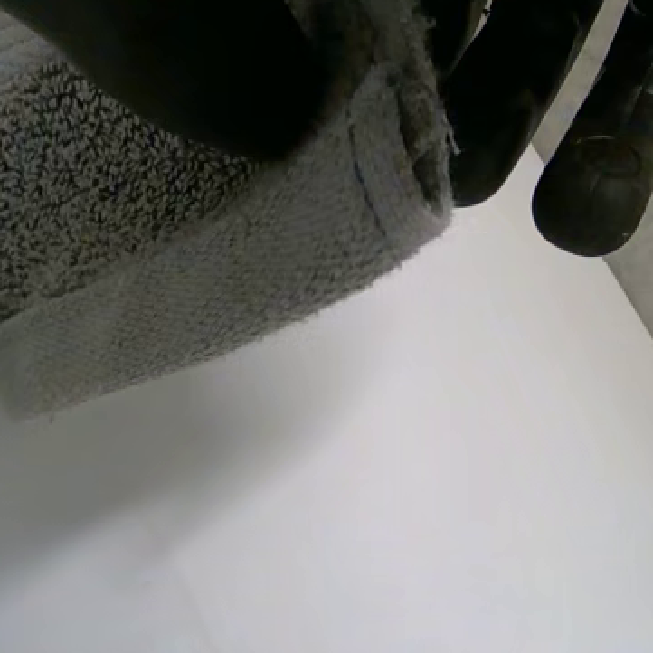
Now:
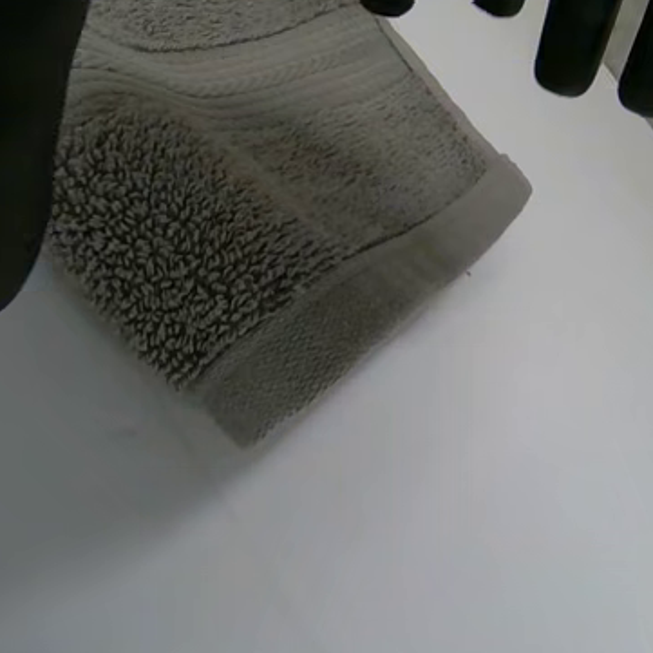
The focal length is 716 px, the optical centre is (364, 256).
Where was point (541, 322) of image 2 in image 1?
[492, 462]
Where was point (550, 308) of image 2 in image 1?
[501, 447]
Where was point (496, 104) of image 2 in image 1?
[465, 242]
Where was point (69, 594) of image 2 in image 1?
out of view
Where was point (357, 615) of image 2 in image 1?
out of view
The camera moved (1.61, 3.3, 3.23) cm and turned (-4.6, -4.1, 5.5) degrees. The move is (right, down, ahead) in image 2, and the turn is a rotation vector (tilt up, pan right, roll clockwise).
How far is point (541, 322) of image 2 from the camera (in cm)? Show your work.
Same point in image 1: (492, 462)
Lens distortion: small
Corrected for the turn = (492, 462) rotated by (4.6, 4.1, -5.5) degrees = (559, 388)
Disparity in y = 388 - 322 = 66 px
Pixels from centre = 388 - 256 = 132 px
Depth = (focal length × move down - pixels from centre × move ahead) / disparity = (716 × 3.3 - 132 × 3.23) / 66 = (2362.8 - 426.36) / 66 = 1936.44 / 66 = 29.3 cm
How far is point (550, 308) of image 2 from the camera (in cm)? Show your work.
Same point in image 1: (501, 447)
Lens distortion: small
Corrected for the turn = (501, 447) rotated by (4.6, 4.1, -5.5) degrees = (567, 373)
Disparity in y = 373 - 308 = 65 px
Pixels from centre = 373 - 256 = 117 px
Depth = (focal length × move down - pixels from centre × move ahead) / disparity = (716 × 3.3 - 117 × 3.23) / 65 = (2362.8 - 377.91) / 65 = 1984.89 / 65 = 30.5 cm
